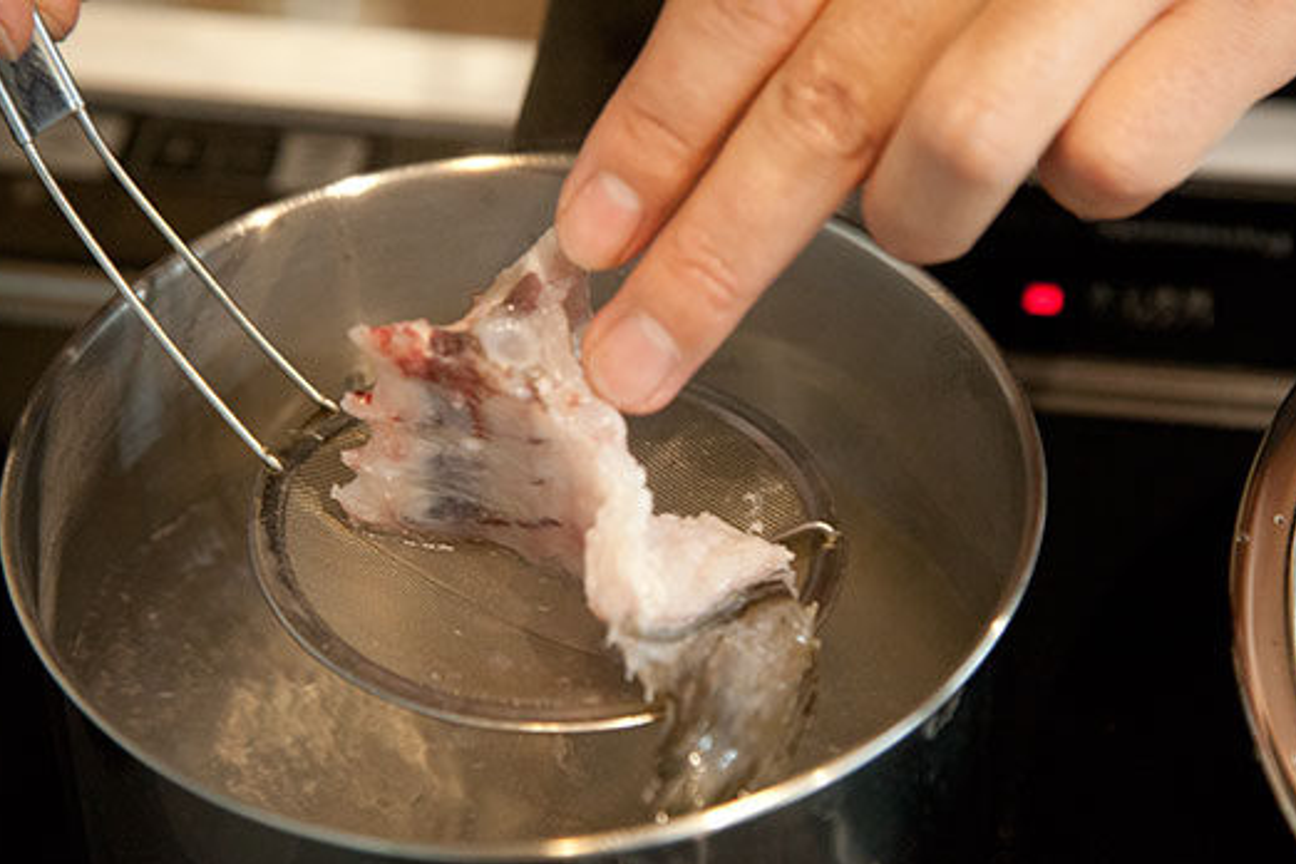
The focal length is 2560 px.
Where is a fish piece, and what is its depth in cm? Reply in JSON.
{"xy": [587, 520], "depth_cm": 43.7}
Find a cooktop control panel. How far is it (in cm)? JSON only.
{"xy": [1178, 276], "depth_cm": 55.6}
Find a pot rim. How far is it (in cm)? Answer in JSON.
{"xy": [587, 840], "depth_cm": 36.2}
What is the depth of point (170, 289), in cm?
46.6
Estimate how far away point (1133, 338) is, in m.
0.545
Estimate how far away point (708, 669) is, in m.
0.418
